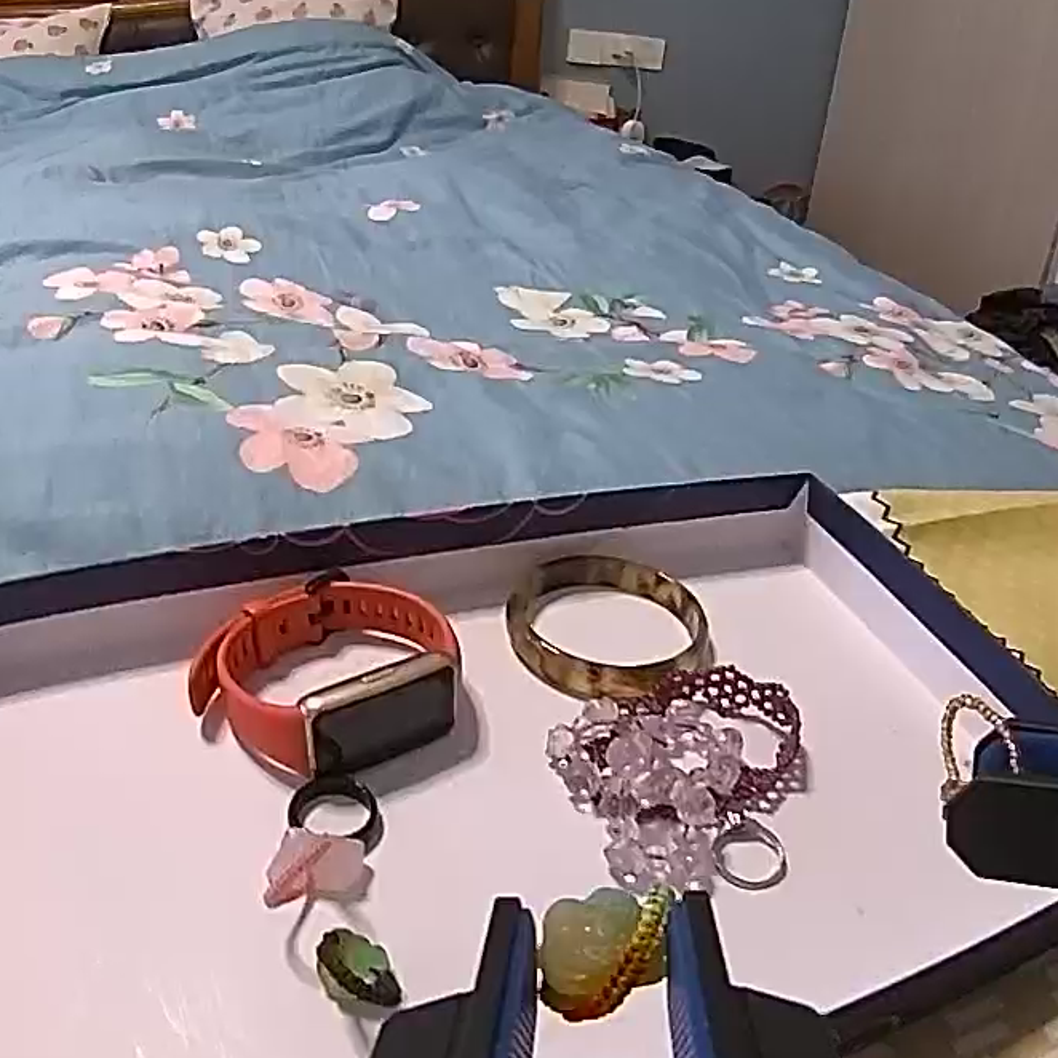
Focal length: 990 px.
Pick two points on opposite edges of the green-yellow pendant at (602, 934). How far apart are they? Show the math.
True span ≈ 1.8 cm
Edge pixels: (597, 1019), (606, 888)
Span in the image = √((606 - 597)² + (1019 - 888)²) = 131 px
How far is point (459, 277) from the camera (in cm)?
88.2
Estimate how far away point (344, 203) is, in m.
1.034
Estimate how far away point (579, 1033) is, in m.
0.201
